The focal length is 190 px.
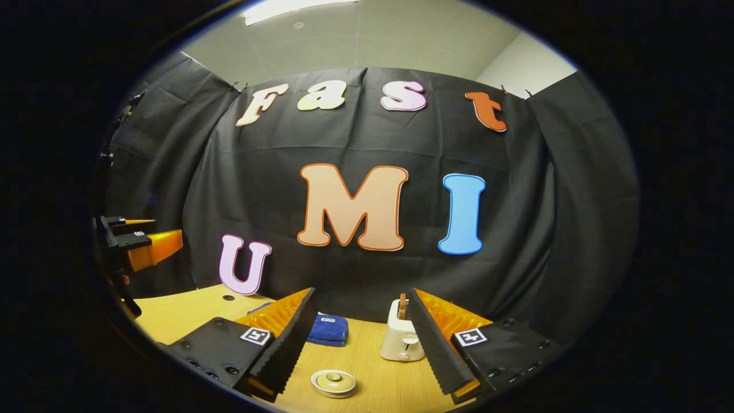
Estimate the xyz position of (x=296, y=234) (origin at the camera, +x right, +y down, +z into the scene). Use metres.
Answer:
(-0.274, 0.096, 0.669)

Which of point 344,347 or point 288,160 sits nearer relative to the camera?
point 344,347

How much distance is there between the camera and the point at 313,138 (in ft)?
2.264

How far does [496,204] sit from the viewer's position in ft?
1.822

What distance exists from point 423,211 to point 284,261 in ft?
1.914

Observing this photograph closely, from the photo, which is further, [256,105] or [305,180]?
[256,105]

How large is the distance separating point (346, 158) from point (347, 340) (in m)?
0.738

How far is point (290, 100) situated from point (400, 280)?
1110 mm

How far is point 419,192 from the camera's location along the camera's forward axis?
0.626 metres

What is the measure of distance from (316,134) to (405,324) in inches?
31.94

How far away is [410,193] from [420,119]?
377 millimetres

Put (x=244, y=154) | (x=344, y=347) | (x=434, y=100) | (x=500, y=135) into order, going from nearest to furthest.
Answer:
(x=344, y=347), (x=500, y=135), (x=434, y=100), (x=244, y=154)

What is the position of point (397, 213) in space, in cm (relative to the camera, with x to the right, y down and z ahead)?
(10.0, 0.4, 63.3)

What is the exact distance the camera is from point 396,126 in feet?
2.198

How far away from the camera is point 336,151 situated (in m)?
0.658

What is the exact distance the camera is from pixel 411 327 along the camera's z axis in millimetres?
350

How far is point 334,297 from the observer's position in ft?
2.150

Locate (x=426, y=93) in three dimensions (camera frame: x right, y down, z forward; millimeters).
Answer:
(284, -657, 691)

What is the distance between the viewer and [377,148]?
2.171 ft

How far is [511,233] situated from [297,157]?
894 mm

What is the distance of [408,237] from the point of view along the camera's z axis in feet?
2.039

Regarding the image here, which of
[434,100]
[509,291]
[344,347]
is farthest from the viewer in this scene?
[434,100]

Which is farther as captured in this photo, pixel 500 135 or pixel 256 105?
pixel 256 105
